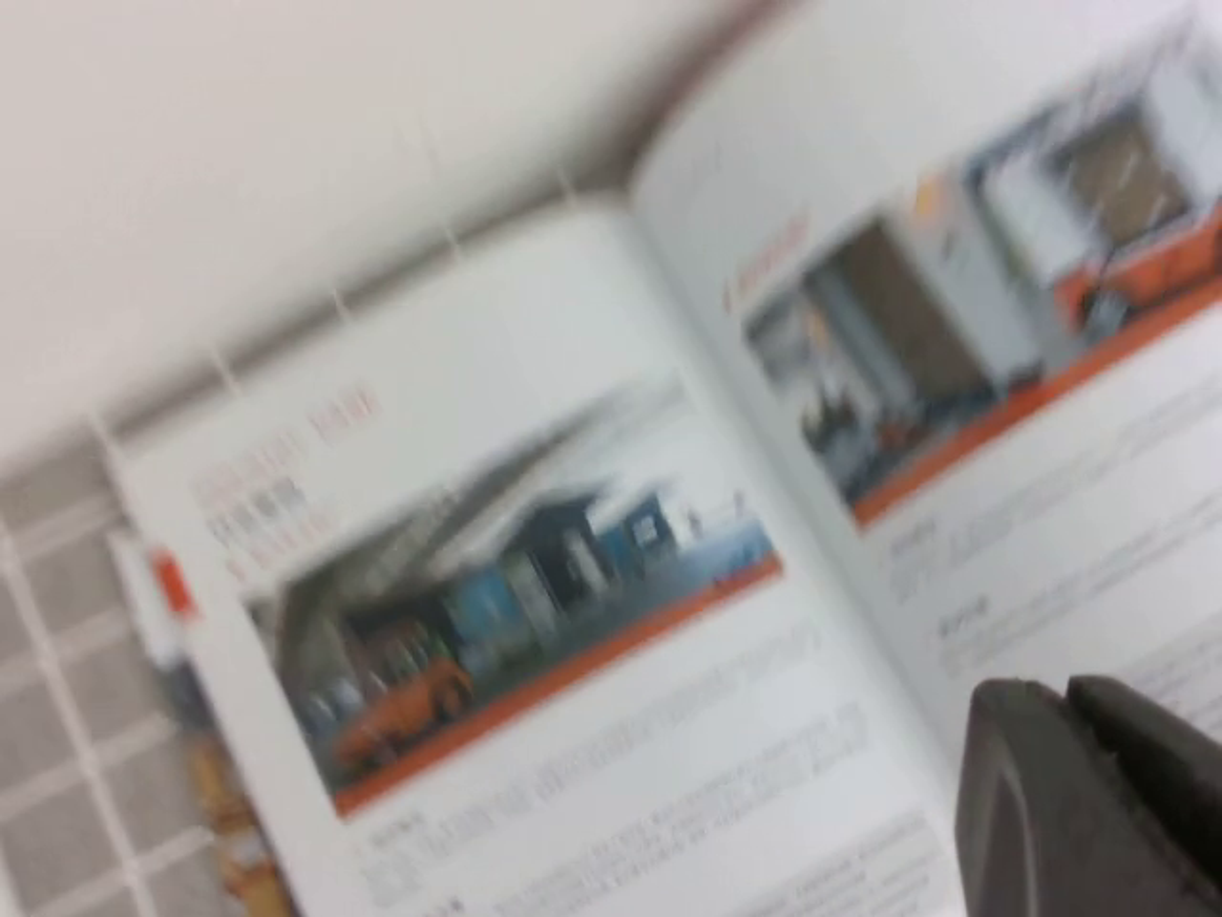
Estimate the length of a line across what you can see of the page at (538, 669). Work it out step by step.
Physical span ≈ 19.9 cm
Edge pixels: (260, 813), (785, 543)
Span in the image = √((785 - 260)² + (813 - 543)²) = 590 px
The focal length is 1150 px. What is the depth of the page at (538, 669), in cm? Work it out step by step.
Depth = focal length × physical span / span in the image = 1150 × 19.9 / 590 = 38.8 cm
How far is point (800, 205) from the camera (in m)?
0.391
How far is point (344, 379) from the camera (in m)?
0.411
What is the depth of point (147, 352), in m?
0.408
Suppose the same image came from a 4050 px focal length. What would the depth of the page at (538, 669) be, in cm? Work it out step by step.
Depth = focal length × physical span / span in the image = 4050 × 19.9 / 590 = 136.6 cm
